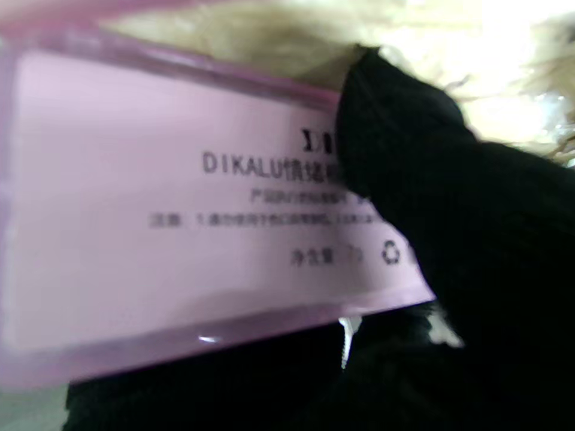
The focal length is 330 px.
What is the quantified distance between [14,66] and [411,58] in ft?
0.26

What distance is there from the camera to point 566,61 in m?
0.08

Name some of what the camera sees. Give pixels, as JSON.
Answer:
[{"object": "pink case", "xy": [175, 209]}]

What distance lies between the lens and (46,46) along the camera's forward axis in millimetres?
59

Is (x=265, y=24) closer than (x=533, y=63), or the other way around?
(x=265, y=24)

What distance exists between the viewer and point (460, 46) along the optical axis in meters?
0.07

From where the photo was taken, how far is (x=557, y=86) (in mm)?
95

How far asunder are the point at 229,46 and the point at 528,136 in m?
0.14

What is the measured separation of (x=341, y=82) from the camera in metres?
0.08

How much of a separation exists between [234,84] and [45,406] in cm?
30.3

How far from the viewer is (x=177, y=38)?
5.5cm

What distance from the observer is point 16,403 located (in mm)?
239

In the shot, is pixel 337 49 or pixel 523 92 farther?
pixel 523 92

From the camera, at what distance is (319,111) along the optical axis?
93 millimetres

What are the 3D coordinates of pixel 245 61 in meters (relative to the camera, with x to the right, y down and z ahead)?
(-0.008, -0.031, 0.065)

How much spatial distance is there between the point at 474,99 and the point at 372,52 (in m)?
0.04

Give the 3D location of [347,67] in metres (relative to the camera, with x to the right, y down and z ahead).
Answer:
(0.014, -0.035, 0.078)
